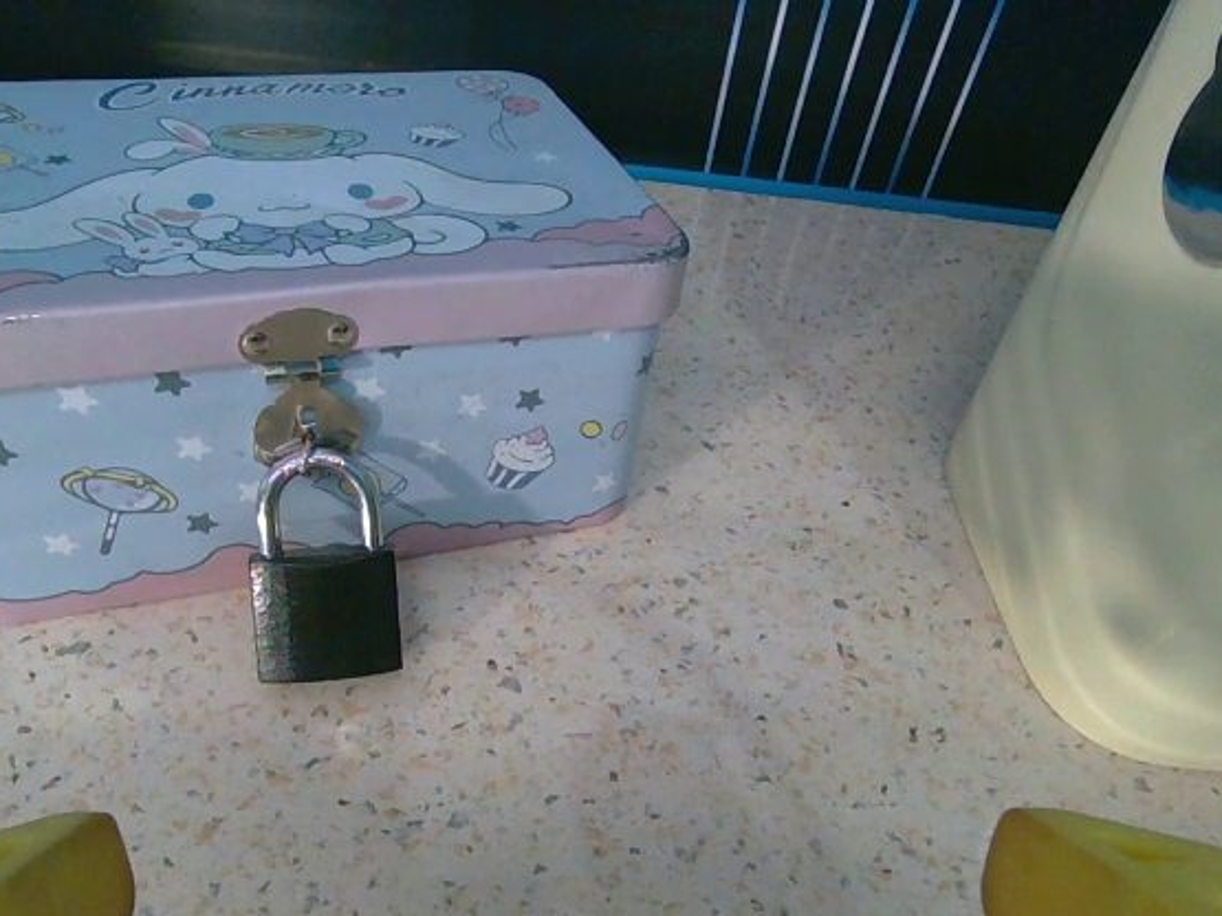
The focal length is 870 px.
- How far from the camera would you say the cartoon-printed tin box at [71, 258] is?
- I'd estimate 16.4 centimeters.
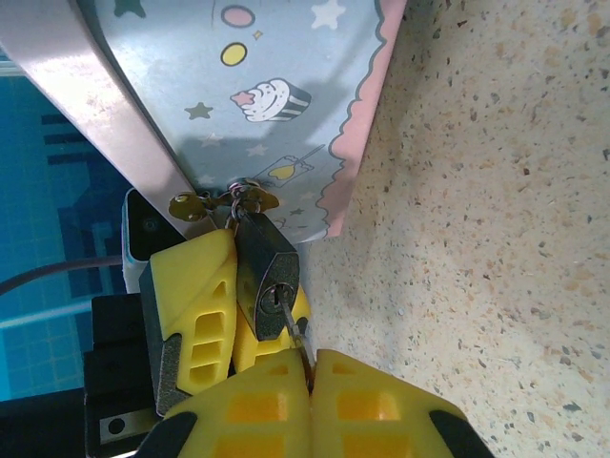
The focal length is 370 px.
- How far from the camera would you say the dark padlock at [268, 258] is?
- I'd estimate 10.6 centimeters.
